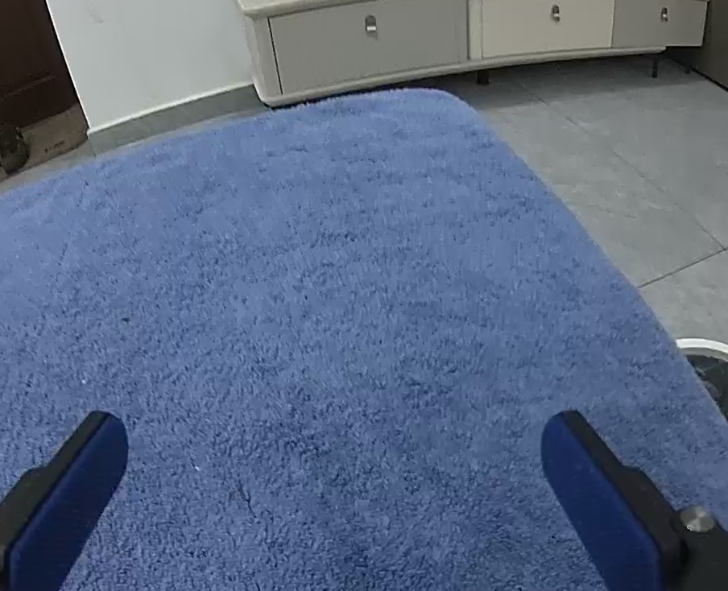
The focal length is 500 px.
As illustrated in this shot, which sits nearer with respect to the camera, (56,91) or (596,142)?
(596,142)

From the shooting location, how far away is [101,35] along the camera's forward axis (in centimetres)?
124.8

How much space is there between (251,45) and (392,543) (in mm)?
1379

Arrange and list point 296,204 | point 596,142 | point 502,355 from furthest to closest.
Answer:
point 596,142, point 296,204, point 502,355

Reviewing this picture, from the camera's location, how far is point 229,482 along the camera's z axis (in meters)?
0.20

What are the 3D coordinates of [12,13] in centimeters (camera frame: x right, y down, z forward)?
(-151.7, -121.1, 147.4)

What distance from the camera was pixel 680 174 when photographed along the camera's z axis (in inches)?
45.11

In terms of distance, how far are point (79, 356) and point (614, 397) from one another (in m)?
0.29

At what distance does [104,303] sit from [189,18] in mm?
1402

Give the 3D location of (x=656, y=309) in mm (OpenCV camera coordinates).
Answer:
(566, 34, 835)

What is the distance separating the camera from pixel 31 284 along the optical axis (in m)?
0.30

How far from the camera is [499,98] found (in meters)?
1.49

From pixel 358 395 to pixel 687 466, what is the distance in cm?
15.9

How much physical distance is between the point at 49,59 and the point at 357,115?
6.838ft

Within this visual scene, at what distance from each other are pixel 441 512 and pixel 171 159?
0.35 metres

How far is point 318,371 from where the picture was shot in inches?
9.23

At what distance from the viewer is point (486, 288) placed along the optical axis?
0.26 m

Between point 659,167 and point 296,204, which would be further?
point 659,167

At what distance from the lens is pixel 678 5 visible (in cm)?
139.6

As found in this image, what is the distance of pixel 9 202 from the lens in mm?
389

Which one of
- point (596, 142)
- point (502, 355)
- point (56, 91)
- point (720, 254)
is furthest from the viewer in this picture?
point (56, 91)

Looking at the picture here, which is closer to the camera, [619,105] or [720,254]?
[720,254]

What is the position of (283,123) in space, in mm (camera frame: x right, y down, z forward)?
(-69, -150, 410)
